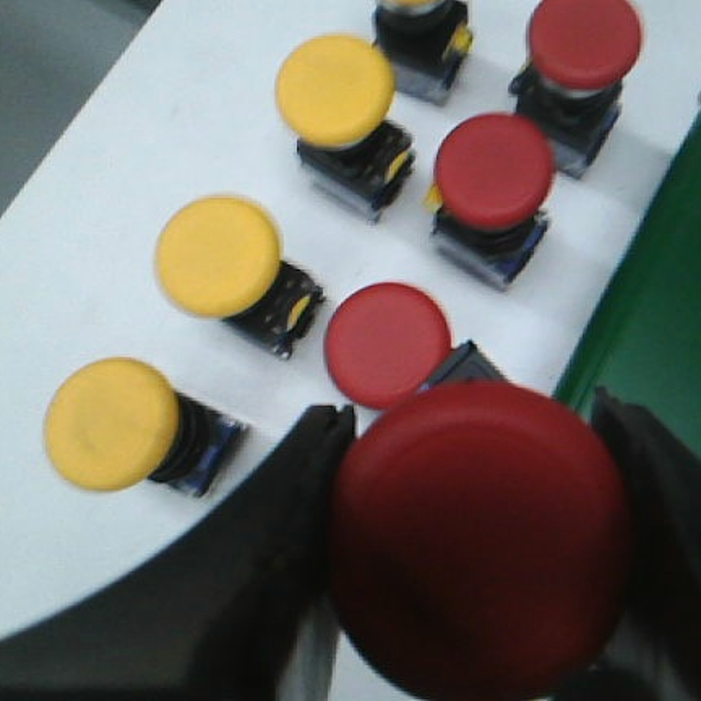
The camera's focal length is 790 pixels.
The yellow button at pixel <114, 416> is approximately 4cm in width.
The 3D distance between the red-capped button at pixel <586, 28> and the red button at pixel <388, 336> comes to 12cm.
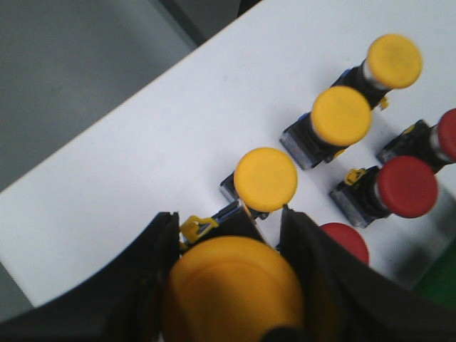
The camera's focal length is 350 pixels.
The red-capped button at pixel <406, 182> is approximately 4cm in width.
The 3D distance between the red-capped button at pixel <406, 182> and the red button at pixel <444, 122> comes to 5cm.
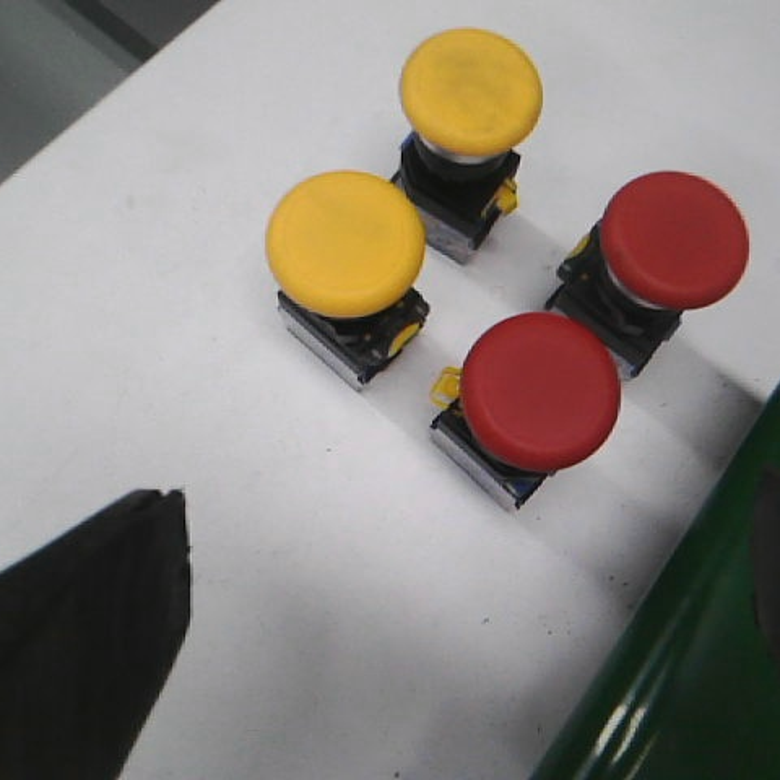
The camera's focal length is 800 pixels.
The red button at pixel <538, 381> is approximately 4cm in width.
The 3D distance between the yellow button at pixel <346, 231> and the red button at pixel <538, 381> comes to 6cm.
